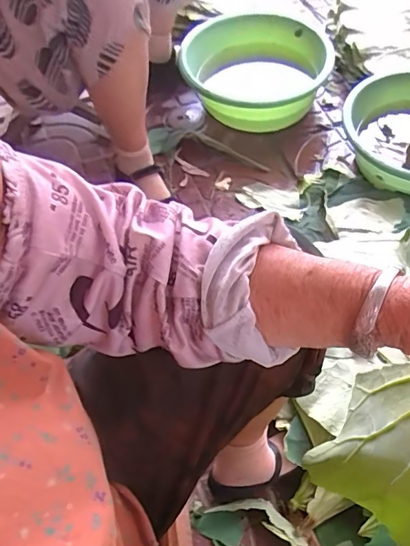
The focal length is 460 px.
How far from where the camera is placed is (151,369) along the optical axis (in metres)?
0.38

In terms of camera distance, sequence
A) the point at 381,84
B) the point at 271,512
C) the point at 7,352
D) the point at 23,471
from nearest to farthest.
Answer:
the point at 23,471
the point at 7,352
the point at 271,512
the point at 381,84

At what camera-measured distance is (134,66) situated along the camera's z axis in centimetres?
89.2

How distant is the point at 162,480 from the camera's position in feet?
1.29

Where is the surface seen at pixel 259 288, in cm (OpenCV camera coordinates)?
(3.7, 1.4, 29.6)

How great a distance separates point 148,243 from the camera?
0.32 m

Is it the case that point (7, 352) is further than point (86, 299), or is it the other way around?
point (86, 299)

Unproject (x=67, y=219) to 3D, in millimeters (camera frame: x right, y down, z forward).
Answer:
(-76, -24, 308)

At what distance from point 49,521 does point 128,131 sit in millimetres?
799

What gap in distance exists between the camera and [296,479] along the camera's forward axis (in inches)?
25.24

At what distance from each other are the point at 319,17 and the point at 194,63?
1.248 feet

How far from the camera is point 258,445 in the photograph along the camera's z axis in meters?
0.56

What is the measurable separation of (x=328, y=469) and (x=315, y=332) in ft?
0.70

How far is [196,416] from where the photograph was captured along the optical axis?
0.38 metres

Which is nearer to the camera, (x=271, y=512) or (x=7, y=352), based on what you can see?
(x=7, y=352)

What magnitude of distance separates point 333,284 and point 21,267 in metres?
0.18

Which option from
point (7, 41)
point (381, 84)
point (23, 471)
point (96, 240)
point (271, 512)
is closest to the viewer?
point (23, 471)

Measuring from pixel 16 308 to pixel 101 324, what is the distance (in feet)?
0.21

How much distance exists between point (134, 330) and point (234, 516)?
17.16 inches

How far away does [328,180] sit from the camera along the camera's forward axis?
106.3 centimetres

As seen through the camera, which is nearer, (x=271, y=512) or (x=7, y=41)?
(x=271, y=512)

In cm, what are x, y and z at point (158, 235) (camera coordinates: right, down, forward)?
(-2.5, -1.7, 32.0)

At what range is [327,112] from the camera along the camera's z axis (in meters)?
1.23
